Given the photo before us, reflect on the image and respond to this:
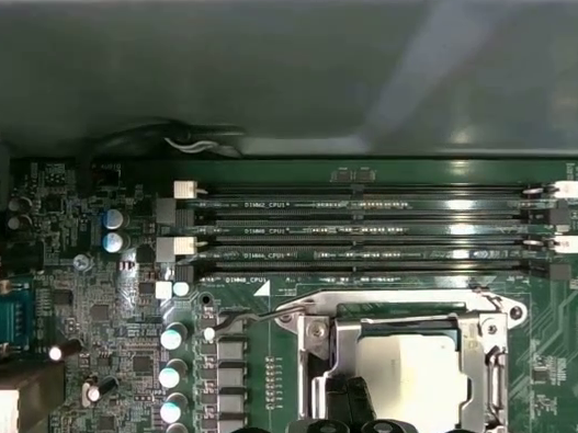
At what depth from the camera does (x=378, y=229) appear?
17.3 centimetres

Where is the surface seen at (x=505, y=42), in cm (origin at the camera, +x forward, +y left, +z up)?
(6.9, -3.5, 2.8)

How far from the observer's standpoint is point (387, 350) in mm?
166

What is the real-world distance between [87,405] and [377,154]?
15.2cm

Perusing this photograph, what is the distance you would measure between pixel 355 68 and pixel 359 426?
0.09 m

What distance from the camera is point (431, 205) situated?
0.565 feet

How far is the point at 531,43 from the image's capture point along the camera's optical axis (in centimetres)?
6.9

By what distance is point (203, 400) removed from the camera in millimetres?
176

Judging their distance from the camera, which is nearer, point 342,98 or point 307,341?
point 342,98

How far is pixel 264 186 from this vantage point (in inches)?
6.89

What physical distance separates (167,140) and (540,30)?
11.9cm

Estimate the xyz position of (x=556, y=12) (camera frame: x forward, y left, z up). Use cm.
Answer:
(5.9, -3.8, 2.9)

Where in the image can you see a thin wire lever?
[253, 316]

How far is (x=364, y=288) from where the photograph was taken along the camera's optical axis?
0.17 m

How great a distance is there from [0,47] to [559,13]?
0.295 feet

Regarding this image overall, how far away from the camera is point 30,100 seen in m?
0.10

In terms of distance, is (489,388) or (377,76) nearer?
(377,76)

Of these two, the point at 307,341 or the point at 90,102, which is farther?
the point at 307,341
